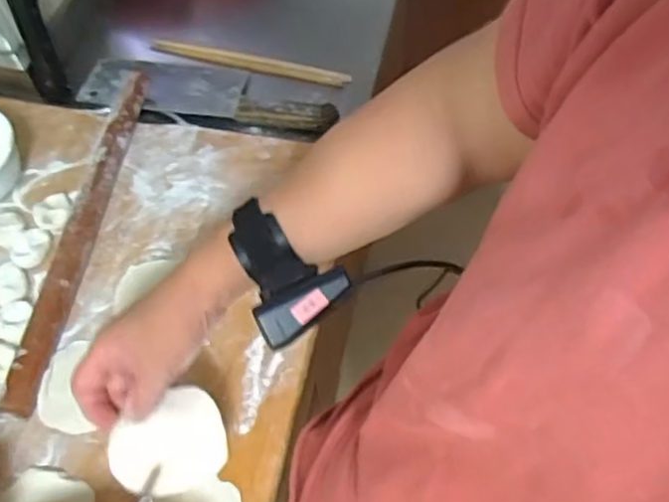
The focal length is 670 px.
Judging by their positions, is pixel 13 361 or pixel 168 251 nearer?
pixel 13 361

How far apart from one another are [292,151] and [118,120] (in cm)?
18.0

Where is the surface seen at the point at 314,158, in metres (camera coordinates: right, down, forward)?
(-0.013, -0.059, 0.429)

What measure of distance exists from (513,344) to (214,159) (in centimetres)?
49.2

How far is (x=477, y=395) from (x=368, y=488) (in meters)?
0.118

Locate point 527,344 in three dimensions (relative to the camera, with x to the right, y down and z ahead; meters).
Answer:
(0.070, 0.034, 0.246)

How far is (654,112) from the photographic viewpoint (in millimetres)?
210

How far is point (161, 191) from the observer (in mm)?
667

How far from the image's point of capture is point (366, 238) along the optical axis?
0.464 meters

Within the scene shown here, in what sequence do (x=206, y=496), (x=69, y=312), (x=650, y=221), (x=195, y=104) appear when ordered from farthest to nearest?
(x=195, y=104) → (x=69, y=312) → (x=206, y=496) → (x=650, y=221)

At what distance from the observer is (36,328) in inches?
22.15

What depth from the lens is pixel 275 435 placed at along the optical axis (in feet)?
1.771

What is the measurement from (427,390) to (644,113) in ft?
0.519

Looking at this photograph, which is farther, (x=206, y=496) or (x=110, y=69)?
(x=110, y=69)

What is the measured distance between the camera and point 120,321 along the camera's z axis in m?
0.439

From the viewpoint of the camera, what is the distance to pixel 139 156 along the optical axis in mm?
690

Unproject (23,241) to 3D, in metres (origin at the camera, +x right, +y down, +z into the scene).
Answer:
(-0.293, -0.009, 0.627)

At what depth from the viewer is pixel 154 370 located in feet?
1.435

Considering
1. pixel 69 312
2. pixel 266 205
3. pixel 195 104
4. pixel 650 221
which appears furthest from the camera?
pixel 195 104

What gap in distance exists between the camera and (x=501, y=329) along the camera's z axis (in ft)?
0.848

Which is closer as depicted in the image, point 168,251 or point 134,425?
point 134,425

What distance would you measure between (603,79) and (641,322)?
0.085 meters

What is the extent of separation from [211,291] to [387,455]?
162 mm
